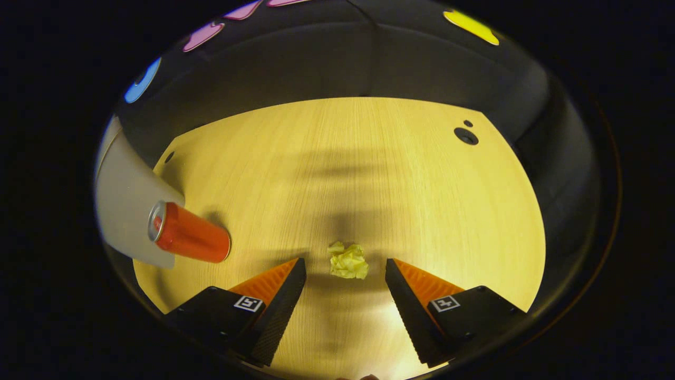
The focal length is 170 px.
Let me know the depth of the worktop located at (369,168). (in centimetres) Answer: About 23.8 cm from the camera.
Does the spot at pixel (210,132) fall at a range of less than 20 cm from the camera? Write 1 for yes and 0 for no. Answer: 0
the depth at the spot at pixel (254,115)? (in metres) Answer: 0.351 m or so.
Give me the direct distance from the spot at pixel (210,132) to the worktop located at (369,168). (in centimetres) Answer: roughly 44.3 cm
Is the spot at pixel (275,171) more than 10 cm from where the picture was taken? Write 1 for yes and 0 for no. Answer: 1
